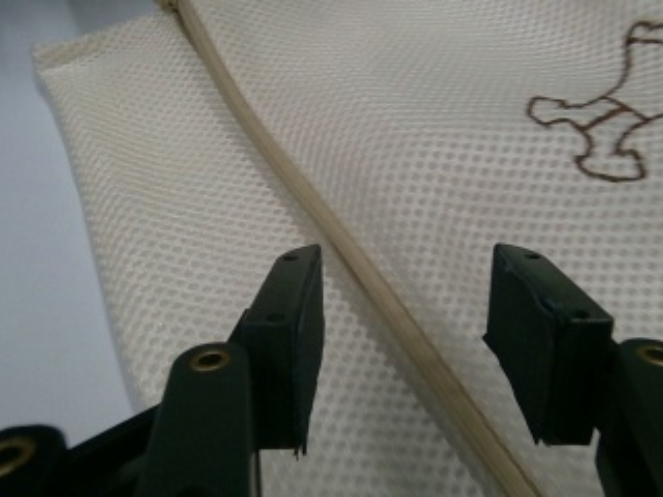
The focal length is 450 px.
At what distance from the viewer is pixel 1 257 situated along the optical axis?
0.193 m

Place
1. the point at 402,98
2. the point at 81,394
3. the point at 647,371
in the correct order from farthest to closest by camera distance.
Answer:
the point at 402,98
the point at 81,394
the point at 647,371

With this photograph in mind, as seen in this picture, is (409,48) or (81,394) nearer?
(81,394)

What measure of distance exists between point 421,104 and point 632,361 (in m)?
0.176

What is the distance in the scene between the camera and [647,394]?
0.056m

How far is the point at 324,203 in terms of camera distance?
0.194 m

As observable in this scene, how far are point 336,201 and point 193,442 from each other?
0.483 ft

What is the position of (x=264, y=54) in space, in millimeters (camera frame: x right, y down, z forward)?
(-37, -107, 252)

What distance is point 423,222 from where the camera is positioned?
0.576 feet

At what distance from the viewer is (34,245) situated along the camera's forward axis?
0.643 ft

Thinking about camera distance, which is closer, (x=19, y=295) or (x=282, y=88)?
(x=19, y=295)

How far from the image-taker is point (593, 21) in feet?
0.737

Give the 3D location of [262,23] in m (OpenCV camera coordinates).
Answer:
(-0.039, -0.129, 0.260)

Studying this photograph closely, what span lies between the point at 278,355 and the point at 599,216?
15.2 centimetres

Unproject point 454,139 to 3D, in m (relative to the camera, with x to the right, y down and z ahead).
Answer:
(0.054, -0.047, 0.192)

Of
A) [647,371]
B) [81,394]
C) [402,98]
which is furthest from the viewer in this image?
[402,98]

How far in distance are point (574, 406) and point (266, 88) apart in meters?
0.216

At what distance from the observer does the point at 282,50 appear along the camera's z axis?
0.828ft

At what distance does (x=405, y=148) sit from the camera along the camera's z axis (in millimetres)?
194

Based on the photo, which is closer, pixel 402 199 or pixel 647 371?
pixel 647 371

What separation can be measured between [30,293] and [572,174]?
0.222m

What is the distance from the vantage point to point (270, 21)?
0.855ft

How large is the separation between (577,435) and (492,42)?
22.3 centimetres
